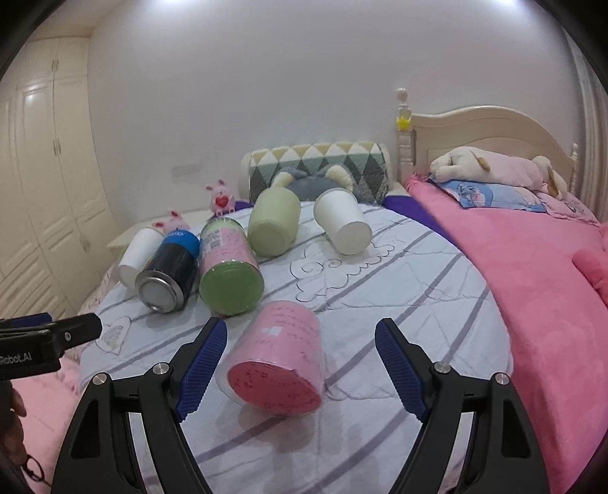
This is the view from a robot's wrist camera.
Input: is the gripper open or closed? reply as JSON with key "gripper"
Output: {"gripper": "open"}
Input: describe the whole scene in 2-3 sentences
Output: Pink, green and white cup-like containers and a dark one with a blue band lie on a round surface with a striped white cloth. A bed with pink bedding and a stuffed toy is on the right, and pale cabinets stand on the left. Two gripper jaws reach in from the bottom of the view.
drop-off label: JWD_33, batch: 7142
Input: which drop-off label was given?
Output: The drop-off label is JWD_33.
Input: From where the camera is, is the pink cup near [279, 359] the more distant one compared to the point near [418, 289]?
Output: nope
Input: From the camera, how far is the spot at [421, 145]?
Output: I'd say 1.009 metres.
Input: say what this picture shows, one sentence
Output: A black gripper with blue pads faces several cups lying on a round surface covered with a white striped cloth, in a bedroom.
